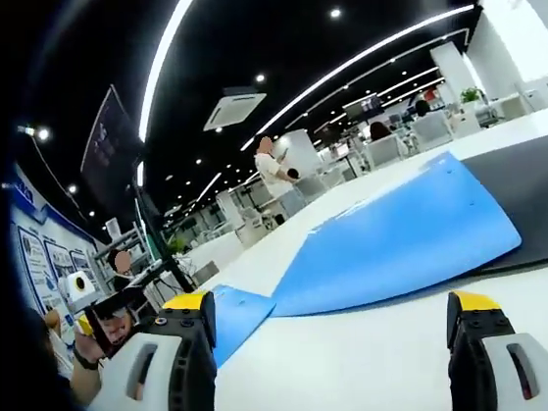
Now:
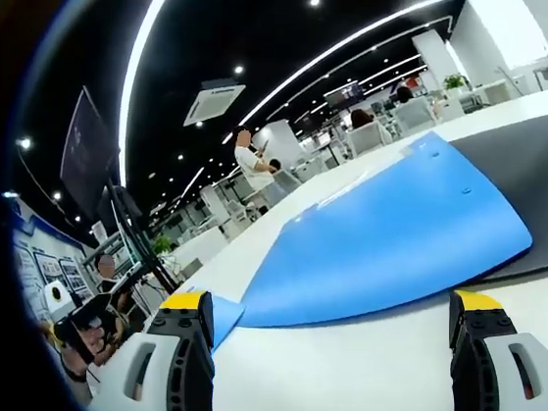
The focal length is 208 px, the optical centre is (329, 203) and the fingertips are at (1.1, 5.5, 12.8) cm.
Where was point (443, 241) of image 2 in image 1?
[446, 247]
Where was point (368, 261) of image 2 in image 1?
[386, 263]
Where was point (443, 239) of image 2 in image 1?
[447, 245]
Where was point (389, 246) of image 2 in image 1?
[403, 251]
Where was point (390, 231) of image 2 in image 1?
[405, 239]
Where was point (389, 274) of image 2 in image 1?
[403, 272]
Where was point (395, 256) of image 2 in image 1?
[408, 258]
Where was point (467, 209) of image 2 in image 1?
[470, 218]
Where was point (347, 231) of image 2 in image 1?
[368, 238]
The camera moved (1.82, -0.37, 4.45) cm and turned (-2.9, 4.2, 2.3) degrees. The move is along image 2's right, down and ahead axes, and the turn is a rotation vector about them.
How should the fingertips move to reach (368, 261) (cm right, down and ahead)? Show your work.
Same point in image 1: (386, 263)
Lens distortion: too large to triangulate
Depth ≈ 18.5 cm
Right of the camera ≈ 3.5 cm
Down from the camera ≈ 5.4 cm
From the fingertips = (right, down, depth) − fingertips = (3.5, 5.4, 18.5) − (1.1, 5.5, 12.8) = (2.4, -0.1, 5.7) cm
Between the fingers? no
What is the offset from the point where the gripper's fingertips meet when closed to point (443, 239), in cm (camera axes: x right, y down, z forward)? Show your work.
Same point in image 1: (447, 245)
Lens distortion: too large to triangulate
Depth ≈ 14.0 cm
Right of the camera ≈ 8.7 cm
Down from the camera ≈ 2.7 cm
From the fingertips = (right, down, depth) − fingertips = (8.7, 2.7, 14.0) − (1.1, 5.5, 12.8) = (7.6, -2.8, 1.2) cm
Between the fingers? no
